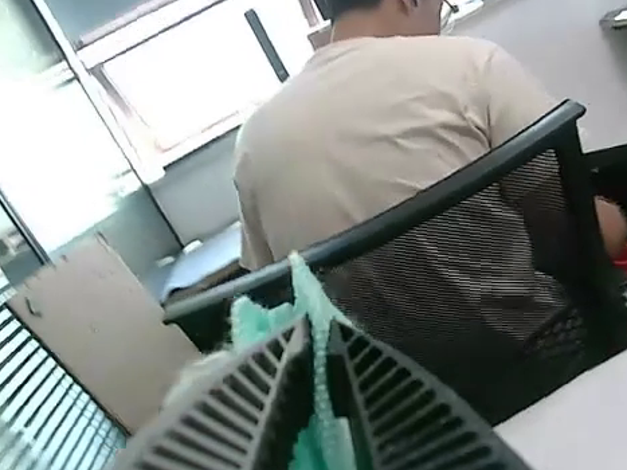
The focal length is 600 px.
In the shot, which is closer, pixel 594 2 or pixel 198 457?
pixel 198 457

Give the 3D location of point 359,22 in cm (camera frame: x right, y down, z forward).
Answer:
(6.9, -32.4, 91.0)

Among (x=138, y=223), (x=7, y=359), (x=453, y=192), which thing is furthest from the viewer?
(x=138, y=223)

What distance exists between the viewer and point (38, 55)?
188.9 centimetres

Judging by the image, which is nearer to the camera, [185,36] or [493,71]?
[493,71]

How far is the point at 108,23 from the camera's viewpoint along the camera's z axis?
7.196 feet

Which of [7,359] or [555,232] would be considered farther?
[7,359]

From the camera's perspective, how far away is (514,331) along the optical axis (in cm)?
73.9

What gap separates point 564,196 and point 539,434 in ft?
1.02

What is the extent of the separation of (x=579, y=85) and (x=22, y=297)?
2.17 m

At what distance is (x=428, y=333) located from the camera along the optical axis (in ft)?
2.39

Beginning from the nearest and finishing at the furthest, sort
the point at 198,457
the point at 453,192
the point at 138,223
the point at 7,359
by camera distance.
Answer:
1. the point at 198,457
2. the point at 453,192
3. the point at 7,359
4. the point at 138,223

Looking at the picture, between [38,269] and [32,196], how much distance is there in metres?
0.24

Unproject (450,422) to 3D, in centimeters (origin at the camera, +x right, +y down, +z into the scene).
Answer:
(2.3, 3.1, 10.0)

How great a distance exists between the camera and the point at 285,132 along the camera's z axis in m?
0.86

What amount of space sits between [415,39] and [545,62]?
178.4cm

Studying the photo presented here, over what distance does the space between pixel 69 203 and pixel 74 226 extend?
0.248ft

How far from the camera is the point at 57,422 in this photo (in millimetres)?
1088

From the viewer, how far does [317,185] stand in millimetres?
825

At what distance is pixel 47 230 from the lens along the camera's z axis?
1.43m

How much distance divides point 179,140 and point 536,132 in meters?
2.05

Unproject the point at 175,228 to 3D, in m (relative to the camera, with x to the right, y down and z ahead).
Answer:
(-0.561, -0.026, 2.512)

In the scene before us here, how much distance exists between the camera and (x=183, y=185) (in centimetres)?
247.5
